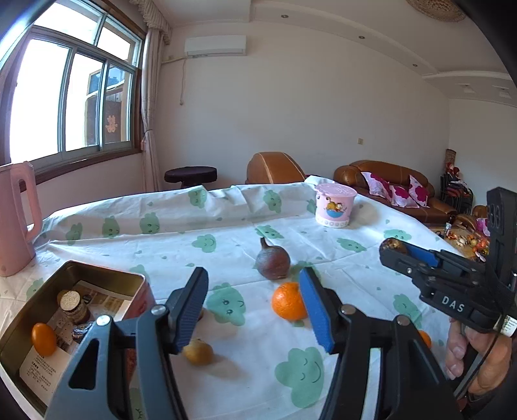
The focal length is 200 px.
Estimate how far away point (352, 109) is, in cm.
223.5
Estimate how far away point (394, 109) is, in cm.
220.7
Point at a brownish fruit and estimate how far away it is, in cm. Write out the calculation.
Pixel: (273, 261)
Edge pixels: (269, 279), (276, 245)
Span in pixels = √((276 - 269)² + (279 - 245)²) = 35 px
Actual span ≈ 4.6 cm
Depth = focal length · actual span / span in pixels = 200 · 4.6 / 35 = 26.3 cm
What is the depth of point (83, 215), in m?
0.32
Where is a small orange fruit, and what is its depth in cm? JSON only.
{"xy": [288, 305], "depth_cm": 18.8}
